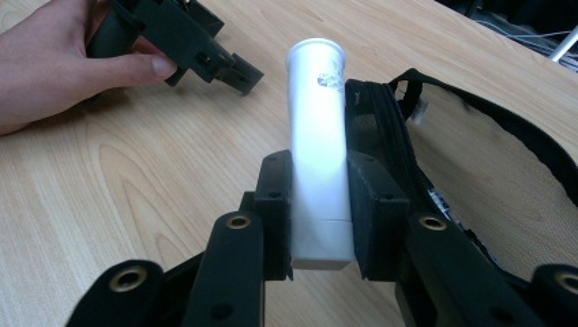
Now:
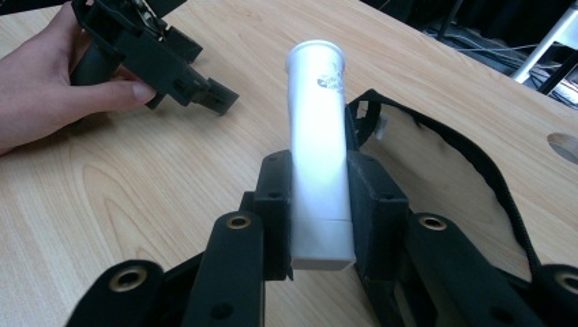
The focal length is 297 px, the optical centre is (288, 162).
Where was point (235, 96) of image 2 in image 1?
[259, 74]
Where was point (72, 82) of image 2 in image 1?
[89, 54]
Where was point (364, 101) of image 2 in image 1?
[403, 81]
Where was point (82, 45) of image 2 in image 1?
[98, 15]
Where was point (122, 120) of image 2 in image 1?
[139, 98]
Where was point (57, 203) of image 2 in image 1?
[73, 184]
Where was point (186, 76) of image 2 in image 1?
[210, 50]
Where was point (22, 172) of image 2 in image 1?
[37, 150]
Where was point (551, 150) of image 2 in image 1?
out of view
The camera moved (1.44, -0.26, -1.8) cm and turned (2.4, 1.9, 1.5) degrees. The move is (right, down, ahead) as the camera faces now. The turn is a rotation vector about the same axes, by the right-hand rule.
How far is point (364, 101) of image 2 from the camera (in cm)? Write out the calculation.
Same point in image 1: (403, 81)
Lens distortion: small
With the camera's turn undone = (403, 81) rotated by (-2.4, -1.9, -1.5) degrees = (389, 92)
Disparity in x = 389 − 364 = 25 px
Pixels from centre = 389 − 288 = 101 px
Depth = (focal length × move right − pixels from centre × move ahead) ÷ disparity = (297 × 1.44 − 101 × (-1.8)) ÷ 25 = (427.68 − (-181.8)) ÷ 25 = 609.48 ÷ 25 = 24.4 cm
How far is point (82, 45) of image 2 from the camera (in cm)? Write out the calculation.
Same point in image 1: (98, 15)
Lens distortion: small
With the camera's turn undone = (98, 15) rotated by (-2.4, -1.9, -1.5) degrees = (84, 32)
Disparity in y = 32 − 45 = -13 px
Pixels from centre = 32 − 162 = -130 px
Depth = (focal length × move down − pixels from centre × move ahead) ÷ disparity = (297 × (-0.26) − (-130) × (-1.8)) ÷ (-13) = (-77.22 − 234) ÷ (-13) = -311.22 ÷ (-13) = 23.9 cm
